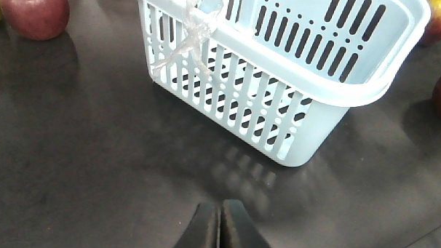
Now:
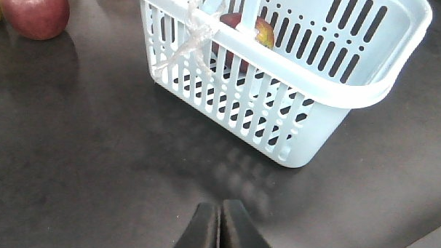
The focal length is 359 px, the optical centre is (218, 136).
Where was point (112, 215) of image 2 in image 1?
[111, 214]
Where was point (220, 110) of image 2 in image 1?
[218, 109]
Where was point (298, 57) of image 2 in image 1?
[297, 56]
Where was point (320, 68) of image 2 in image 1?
[319, 67]
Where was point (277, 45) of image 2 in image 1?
[276, 44]
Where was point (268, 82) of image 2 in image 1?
[266, 81]
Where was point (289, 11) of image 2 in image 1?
[288, 10]
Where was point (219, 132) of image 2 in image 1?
[218, 131]
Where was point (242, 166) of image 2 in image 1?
[241, 166]
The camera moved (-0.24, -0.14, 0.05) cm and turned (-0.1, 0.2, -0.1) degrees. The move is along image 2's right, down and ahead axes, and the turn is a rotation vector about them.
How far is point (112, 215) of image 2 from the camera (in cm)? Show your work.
In image 1: (111, 214)
Lens distortion: small
Corrected for the turn = (111, 214) rotated by (0.1, -0.2, 0.1) degrees = (110, 213)
Shift in x = 110 − 112 = -2 px, too small to triangulate
Depth by eye ≈ 34.1 cm
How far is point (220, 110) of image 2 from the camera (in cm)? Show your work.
In image 1: (218, 109)
Lens distortion: small
Corrected for the turn = (218, 109) rotated by (0.1, -0.2, 0.1) degrees = (217, 108)
Shift in x = 217 − 220 = -3 px, too small to triangulate
Depth by eye ≈ 40.8 cm
